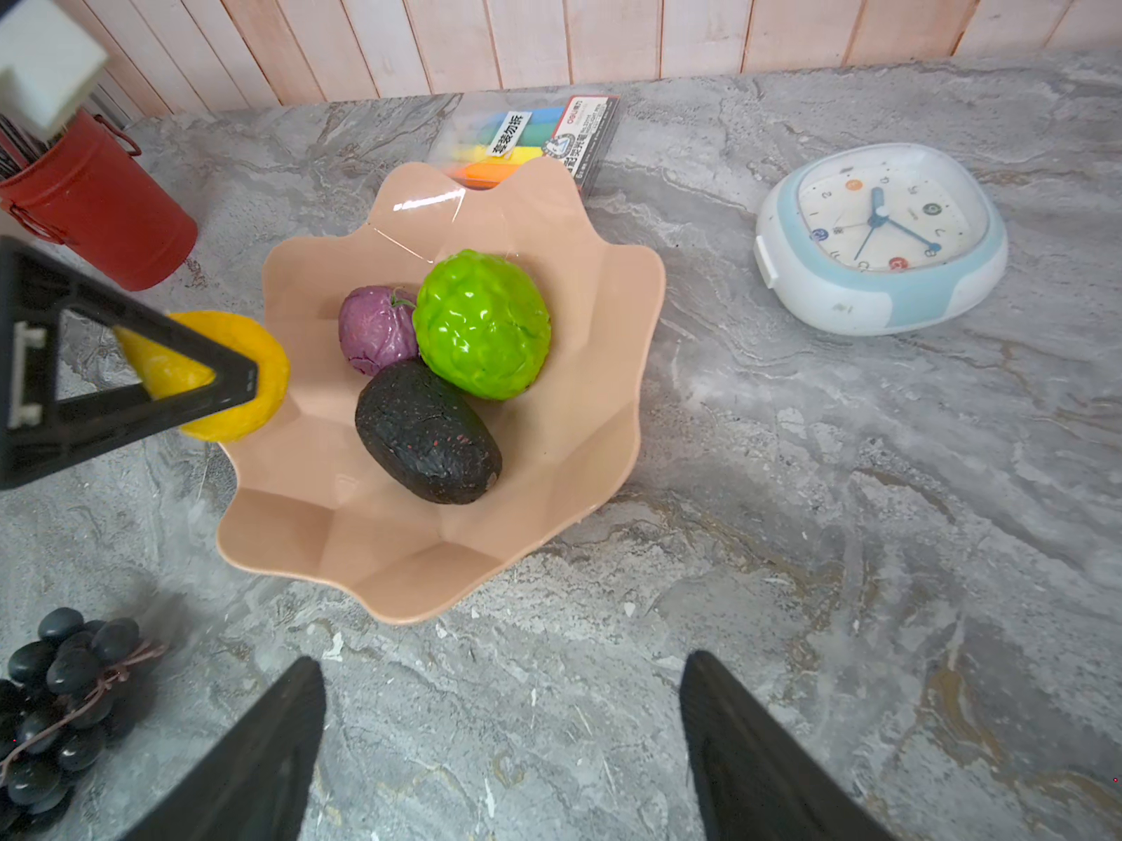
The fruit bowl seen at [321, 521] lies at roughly 0.245 m from the camera.
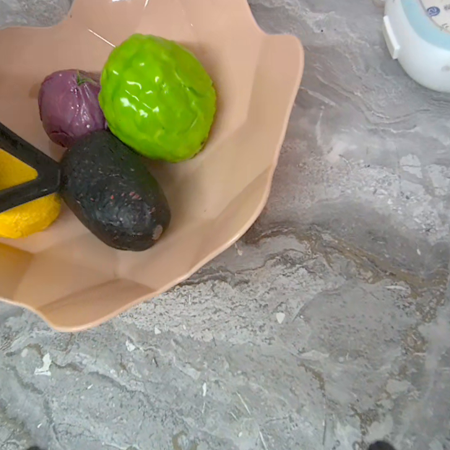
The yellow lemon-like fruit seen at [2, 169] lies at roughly 0.255 m from the camera.
